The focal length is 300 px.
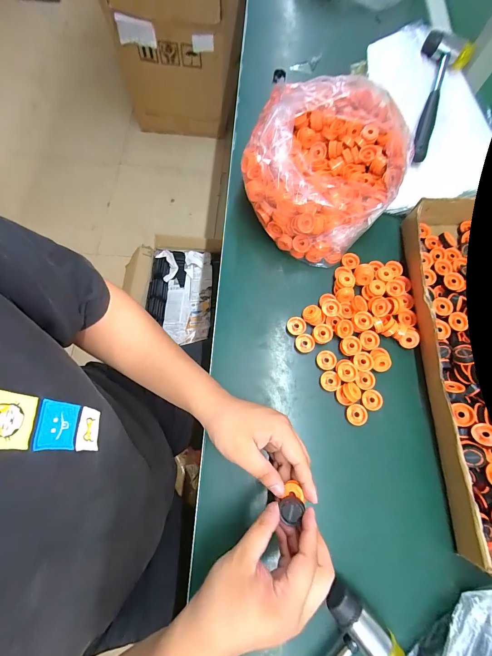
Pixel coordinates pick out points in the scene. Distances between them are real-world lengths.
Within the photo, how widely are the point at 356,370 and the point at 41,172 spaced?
1806 mm

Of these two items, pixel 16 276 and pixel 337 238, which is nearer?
pixel 16 276

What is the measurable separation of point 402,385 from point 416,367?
0.03 metres

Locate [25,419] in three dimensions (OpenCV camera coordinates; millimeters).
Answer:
(-154, 64, 206)

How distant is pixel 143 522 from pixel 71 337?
0.23 metres

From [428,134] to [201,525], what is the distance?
641mm

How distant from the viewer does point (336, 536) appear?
34.8 centimetres

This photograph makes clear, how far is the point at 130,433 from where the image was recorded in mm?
348

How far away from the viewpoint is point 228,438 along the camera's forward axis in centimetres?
30.5

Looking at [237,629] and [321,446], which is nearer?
[237,629]

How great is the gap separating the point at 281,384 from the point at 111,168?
148.9cm

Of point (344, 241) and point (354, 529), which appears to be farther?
point (344, 241)

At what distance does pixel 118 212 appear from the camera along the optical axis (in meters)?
1.46

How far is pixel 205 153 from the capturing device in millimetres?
1431

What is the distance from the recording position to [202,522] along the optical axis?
1.134ft

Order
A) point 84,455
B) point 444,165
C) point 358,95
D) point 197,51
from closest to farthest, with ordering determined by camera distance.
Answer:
point 84,455 < point 358,95 < point 444,165 < point 197,51

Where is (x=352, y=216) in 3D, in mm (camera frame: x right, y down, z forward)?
(142, -148, 392)

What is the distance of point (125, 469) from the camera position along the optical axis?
32.2 cm

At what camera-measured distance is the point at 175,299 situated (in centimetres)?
105.2

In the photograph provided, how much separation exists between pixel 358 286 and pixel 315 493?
0.938 ft

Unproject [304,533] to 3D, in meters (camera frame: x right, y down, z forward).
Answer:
(0.053, 0.186, 0.268)

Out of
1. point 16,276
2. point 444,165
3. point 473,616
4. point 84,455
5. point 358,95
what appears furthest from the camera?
point 444,165

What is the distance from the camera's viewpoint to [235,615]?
0.768 ft
